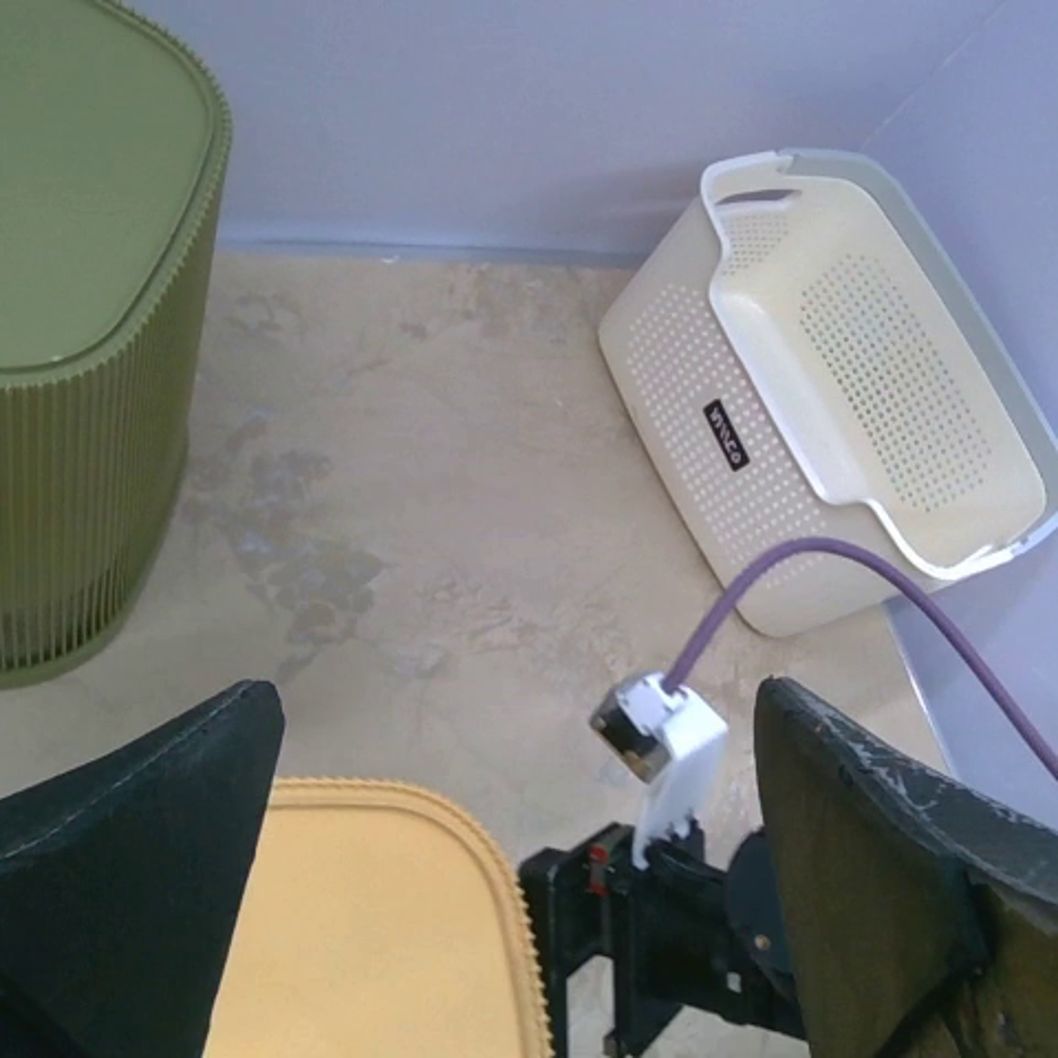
20 inches: is the white basket seen at x=838, y=417 wider than that? No.
What's the camera depth reading for the white basket seen at x=838, y=417? 37.9 inches.
